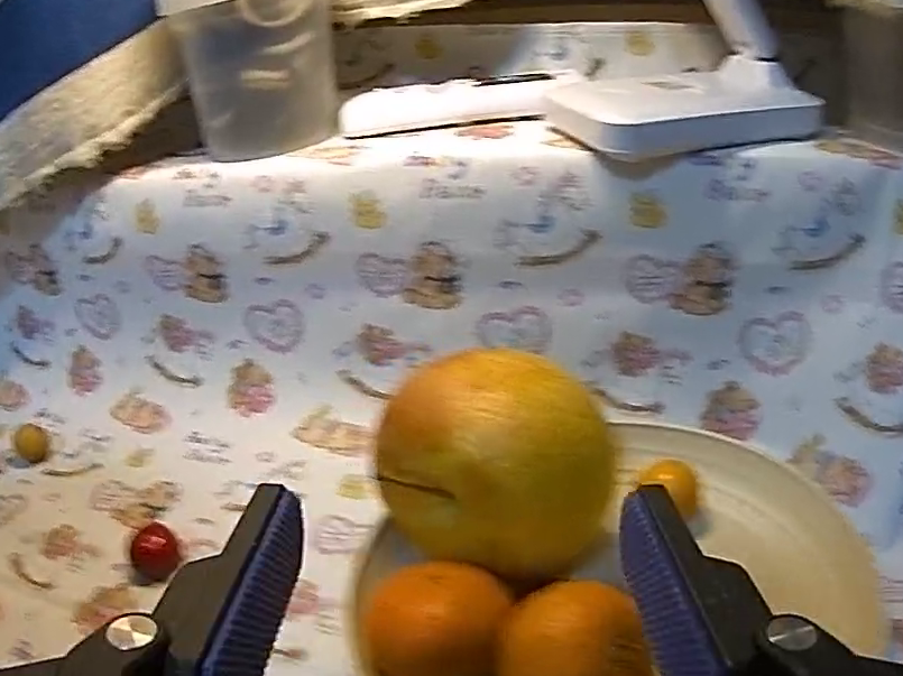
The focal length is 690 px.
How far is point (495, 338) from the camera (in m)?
0.35
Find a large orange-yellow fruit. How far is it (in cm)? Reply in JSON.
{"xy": [496, 462], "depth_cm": 21.2}
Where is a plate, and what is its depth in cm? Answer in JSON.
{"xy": [764, 517], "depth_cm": 26.5}
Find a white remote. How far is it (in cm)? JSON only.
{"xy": [515, 98], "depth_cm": 35.3}
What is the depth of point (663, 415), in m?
0.34
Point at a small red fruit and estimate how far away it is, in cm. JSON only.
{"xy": [154, 543], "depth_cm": 26.8}
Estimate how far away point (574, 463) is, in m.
0.22
